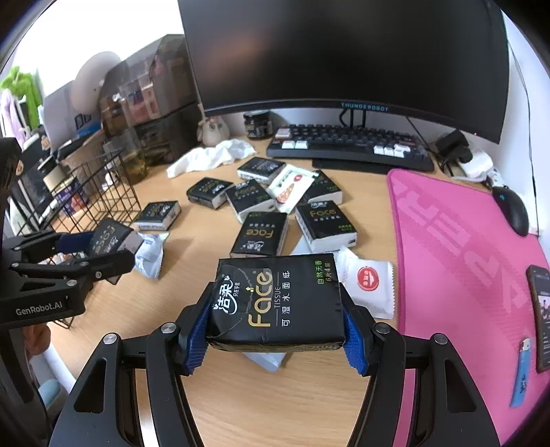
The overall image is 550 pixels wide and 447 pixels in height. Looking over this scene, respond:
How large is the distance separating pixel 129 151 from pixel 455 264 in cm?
59.4

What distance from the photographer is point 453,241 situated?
18.8cm

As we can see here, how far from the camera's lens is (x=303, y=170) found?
0.272 m

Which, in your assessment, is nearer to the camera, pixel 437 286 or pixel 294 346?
pixel 294 346

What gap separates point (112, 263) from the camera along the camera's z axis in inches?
4.74

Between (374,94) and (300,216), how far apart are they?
0.220 metres

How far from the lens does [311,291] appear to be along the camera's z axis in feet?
0.314

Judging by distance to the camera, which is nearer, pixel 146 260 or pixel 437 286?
pixel 437 286

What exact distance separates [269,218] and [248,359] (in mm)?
144

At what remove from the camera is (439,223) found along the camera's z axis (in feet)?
0.691

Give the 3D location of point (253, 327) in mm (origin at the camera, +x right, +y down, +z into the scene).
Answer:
(-9, 42, 86)

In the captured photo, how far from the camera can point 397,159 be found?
11.85 inches

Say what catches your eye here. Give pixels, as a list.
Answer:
- pink mat (461, 248)
- mouse (512, 210)

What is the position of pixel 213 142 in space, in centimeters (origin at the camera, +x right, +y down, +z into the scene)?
(-14.5, -21.7, 46.8)

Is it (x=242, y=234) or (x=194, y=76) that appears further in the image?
(x=194, y=76)

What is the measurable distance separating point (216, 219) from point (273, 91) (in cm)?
21.5

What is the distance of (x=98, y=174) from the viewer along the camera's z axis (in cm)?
43.0

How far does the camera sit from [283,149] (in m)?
0.358
